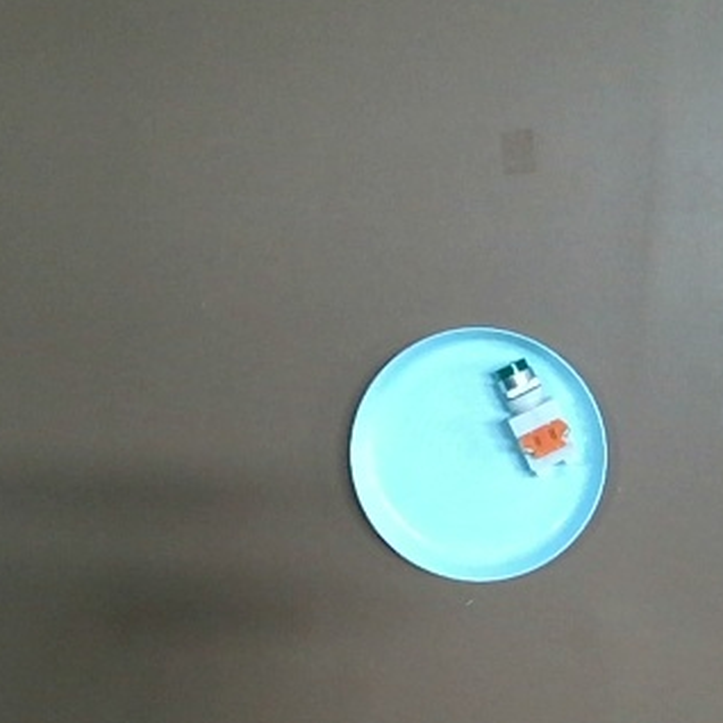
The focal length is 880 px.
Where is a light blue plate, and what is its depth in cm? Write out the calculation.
Position in the image: (449, 492)
Edges: (351, 454), (605, 454)
Apparent size = 605 - 351 = 254 px
True size ≈ 18.3 cm
Depth = focal length × true size / apparent size = 880 × 18.3 / 254 = 63.4 cm
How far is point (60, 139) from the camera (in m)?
0.63
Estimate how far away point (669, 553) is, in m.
0.65
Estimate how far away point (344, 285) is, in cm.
63.1
